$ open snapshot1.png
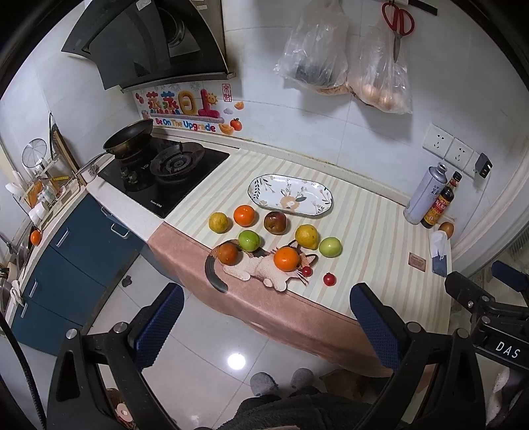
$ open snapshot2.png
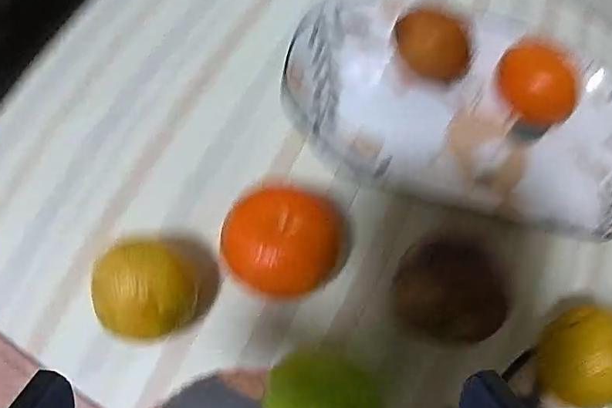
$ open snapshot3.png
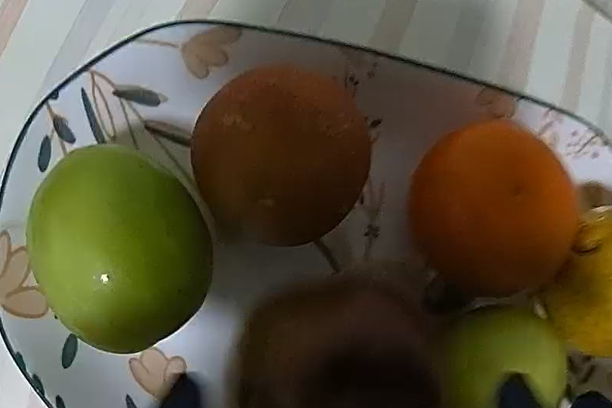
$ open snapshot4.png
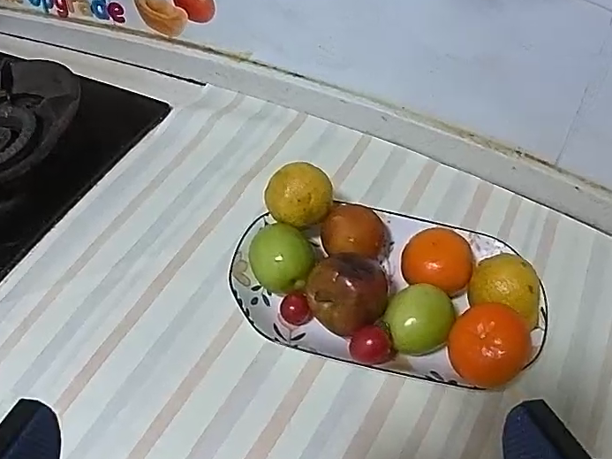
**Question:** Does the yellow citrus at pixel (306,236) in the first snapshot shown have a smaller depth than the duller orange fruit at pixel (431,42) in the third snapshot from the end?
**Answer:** Nope

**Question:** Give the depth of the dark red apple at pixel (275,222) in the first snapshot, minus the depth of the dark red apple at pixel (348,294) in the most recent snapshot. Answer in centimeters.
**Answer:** 15.1

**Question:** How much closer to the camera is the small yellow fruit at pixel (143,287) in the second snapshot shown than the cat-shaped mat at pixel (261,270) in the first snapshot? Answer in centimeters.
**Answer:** 29.7

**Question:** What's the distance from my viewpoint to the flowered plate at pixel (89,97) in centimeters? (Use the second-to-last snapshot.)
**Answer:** 14.1

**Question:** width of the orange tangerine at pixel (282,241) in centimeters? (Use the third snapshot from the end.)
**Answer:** 6.8

